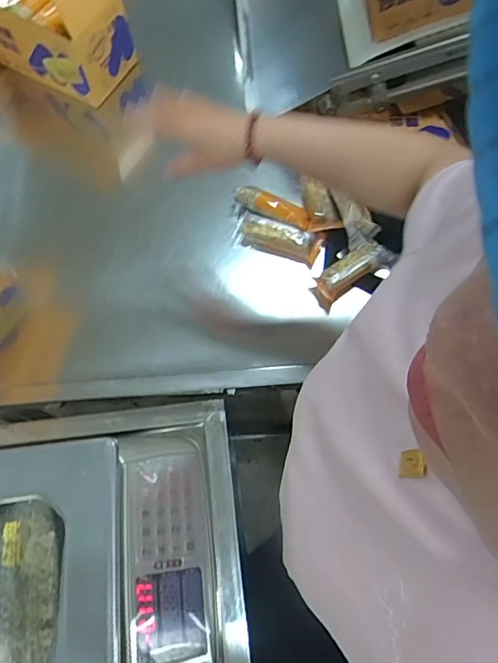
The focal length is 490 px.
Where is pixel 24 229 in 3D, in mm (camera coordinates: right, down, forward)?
(-442, -202, 963)

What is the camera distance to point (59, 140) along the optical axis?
97.4cm

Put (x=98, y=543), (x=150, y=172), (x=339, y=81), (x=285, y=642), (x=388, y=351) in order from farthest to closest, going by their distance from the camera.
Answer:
(x=150, y=172) > (x=339, y=81) > (x=285, y=642) > (x=98, y=543) > (x=388, y=351)

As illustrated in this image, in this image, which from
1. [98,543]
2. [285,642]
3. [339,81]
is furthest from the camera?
[339,81]

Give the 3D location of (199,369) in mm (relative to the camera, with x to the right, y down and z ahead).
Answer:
(-67, 51, 665)

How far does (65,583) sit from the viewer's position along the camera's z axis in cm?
54.3

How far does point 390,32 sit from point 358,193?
0.314 m

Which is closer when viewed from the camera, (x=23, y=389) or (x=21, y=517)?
(x=21, y=517)

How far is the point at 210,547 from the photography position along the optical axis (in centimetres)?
63.1

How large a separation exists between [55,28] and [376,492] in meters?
0.808

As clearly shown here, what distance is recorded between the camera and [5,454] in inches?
23.94

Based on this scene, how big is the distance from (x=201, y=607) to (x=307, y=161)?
539 millimetres

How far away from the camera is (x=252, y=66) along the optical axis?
0.827 m

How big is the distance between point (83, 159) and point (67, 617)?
2.558 feet

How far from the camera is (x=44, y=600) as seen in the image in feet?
1.788

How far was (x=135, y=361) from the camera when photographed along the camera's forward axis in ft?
2.215

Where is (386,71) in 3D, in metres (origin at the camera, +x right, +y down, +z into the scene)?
(0.192, -0.364, 0.681)

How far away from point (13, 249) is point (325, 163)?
2.374ft

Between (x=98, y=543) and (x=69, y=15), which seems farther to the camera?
(x=69, y=15)

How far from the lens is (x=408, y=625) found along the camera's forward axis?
23.7 cm

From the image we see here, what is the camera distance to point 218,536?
25.24 inches

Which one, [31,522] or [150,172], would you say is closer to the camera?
[31,522]

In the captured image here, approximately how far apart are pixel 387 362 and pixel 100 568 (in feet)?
1.437
